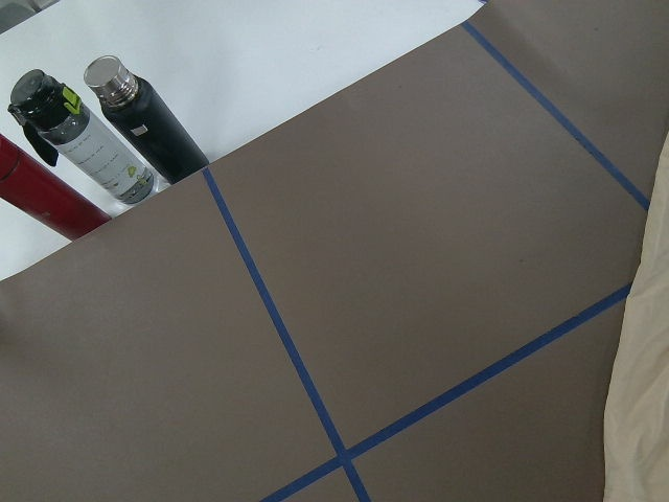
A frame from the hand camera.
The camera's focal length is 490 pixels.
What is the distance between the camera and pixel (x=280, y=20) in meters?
0.874

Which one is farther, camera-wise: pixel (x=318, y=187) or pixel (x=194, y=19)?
pixel (x=194, y=19)

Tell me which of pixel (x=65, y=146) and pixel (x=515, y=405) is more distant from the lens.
pixel (x=65, y=146)

